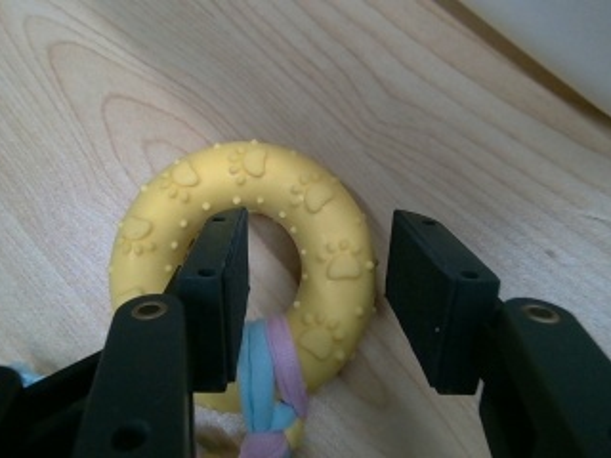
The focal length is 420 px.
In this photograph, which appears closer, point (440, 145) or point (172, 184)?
point (172, 184)

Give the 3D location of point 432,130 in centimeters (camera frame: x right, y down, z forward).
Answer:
(3.9, -3.0, 12.9)

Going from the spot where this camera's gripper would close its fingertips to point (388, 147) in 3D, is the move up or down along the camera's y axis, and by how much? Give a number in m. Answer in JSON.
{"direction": "up", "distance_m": 0.031}

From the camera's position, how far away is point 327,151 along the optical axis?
129 millimetres

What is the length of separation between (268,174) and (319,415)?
2.71 inches

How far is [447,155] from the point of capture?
12.7 centimetres

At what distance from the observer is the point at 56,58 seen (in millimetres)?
139

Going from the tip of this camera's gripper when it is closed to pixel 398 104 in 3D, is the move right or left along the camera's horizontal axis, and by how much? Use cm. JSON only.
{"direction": "right", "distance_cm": 2.5}

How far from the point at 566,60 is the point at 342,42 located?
0.208 feet

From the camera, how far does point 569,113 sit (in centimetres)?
12.7

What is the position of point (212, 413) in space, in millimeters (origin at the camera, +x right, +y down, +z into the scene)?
(-25, 49, 109)

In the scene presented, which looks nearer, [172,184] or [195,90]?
[172,184]

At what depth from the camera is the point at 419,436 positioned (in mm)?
114

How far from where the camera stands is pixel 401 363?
0.118m

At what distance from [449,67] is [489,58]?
0.013 metres

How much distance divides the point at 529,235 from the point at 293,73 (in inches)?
3.42

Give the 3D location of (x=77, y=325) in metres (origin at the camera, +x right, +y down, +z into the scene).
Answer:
(-0.070, 0.030, 0.123)

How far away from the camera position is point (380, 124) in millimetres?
130

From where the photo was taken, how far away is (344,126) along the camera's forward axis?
130 mm

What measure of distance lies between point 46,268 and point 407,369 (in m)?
0.114

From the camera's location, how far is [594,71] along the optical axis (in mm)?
112

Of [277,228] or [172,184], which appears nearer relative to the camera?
[172,184]

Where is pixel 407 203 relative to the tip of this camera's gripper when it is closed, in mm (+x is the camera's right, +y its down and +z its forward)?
(27, -14, 12)

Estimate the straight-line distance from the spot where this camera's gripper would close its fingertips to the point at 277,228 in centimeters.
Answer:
1.8

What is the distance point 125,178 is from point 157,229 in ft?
0.144
